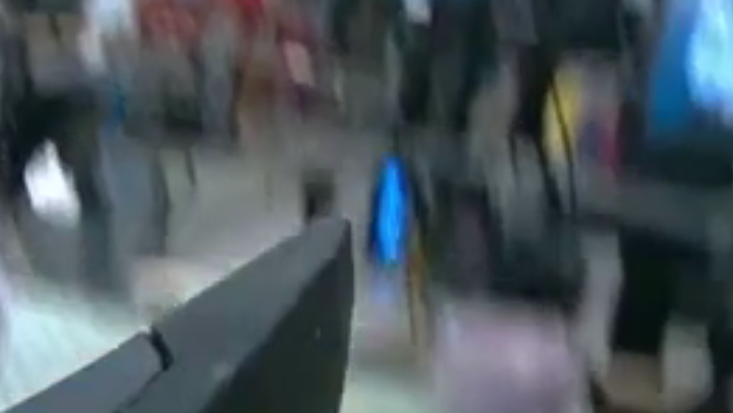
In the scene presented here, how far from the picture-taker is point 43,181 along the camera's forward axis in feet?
11.07

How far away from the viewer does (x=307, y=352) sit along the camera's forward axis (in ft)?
0.29

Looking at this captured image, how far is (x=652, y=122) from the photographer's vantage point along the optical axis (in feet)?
3.47

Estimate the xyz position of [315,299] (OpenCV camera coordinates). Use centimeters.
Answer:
(-0.5, 0.9, 9.1)

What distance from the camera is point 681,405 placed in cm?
72.6

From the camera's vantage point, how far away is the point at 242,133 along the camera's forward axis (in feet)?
13.06

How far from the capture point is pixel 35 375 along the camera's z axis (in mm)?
355

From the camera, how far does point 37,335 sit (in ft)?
1.26

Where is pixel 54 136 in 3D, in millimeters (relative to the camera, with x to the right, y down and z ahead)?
(-1112, -262, 3397)

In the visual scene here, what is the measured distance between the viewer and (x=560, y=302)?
2.553 feet

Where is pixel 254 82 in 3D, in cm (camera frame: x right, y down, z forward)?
(-46.9, -53.2, 391.1)

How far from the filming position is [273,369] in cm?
8.0
